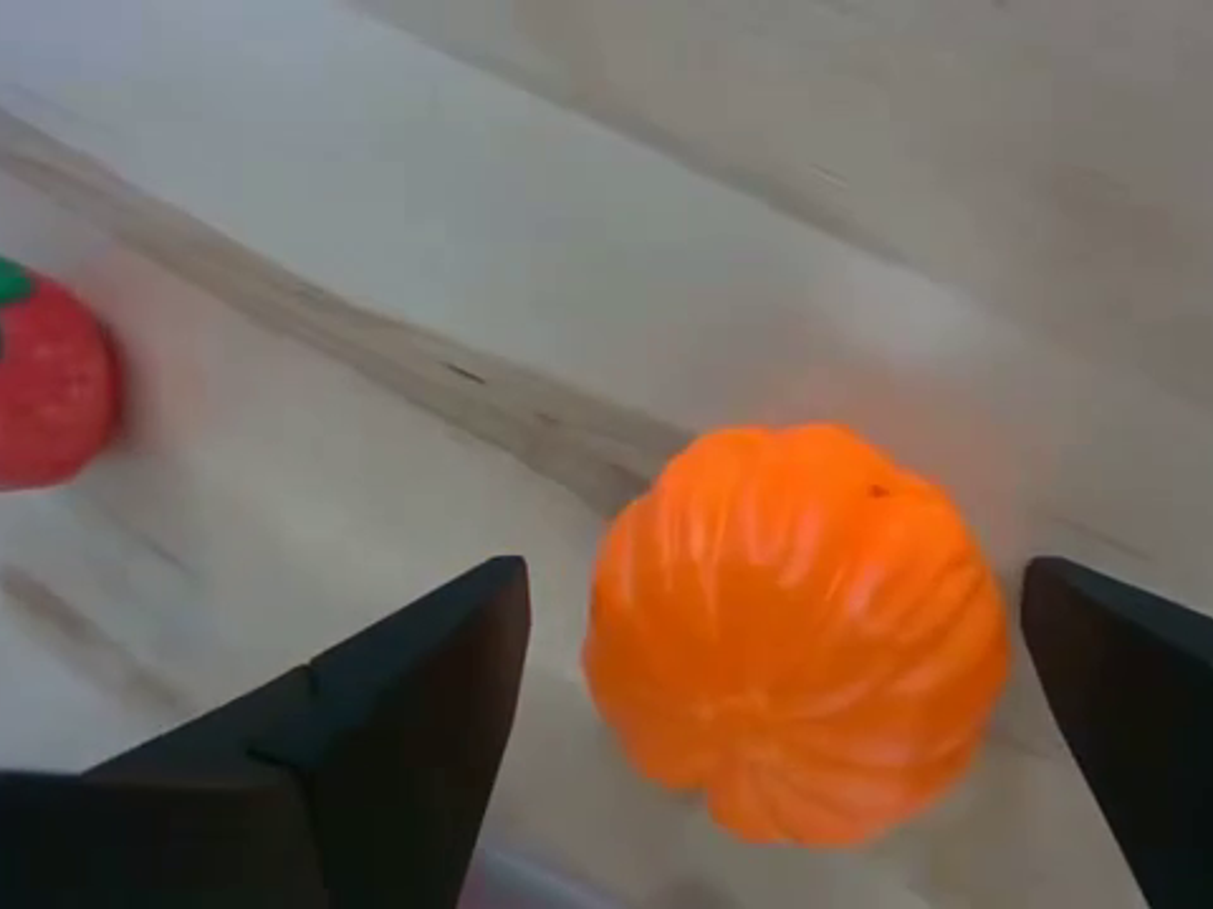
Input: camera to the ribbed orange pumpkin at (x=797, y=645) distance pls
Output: about 8.9 cm
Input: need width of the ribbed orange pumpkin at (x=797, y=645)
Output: about 4.9 cm
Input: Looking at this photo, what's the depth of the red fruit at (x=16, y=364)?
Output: about 13.9 cm
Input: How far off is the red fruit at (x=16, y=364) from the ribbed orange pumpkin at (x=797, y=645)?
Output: about 14.3 cm
